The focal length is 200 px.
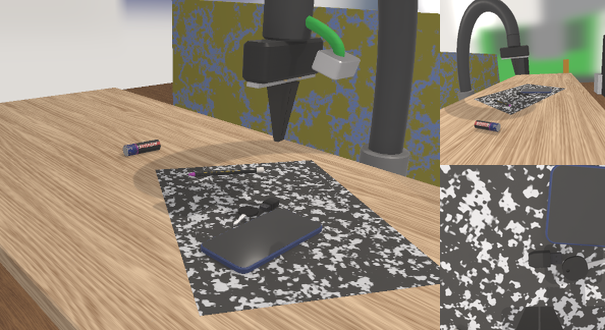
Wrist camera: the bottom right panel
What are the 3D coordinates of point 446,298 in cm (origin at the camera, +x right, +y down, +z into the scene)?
(-8.7, 5.8, 23.6)

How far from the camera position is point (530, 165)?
18.8 cm

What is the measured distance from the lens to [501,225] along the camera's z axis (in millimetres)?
207

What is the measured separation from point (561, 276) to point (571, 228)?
0.058 m

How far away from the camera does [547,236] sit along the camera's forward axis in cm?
19.9

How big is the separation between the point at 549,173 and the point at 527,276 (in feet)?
0.363

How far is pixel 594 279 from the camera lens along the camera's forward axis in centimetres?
21.8

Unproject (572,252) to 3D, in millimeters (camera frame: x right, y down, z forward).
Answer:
(54, 6, 210)

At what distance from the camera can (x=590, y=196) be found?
0.604 ft

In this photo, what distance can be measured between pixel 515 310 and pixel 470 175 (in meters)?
0.155

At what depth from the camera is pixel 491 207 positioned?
7.95 inches

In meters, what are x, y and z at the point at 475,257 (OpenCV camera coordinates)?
(-0.050, 0.011, 0.219)

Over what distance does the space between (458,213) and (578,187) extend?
121 millimetres

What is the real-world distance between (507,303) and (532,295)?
31mm

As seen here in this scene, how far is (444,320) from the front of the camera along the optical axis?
245 millimetres

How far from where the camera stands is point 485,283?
0.746ft

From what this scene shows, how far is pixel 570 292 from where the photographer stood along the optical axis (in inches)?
8.82
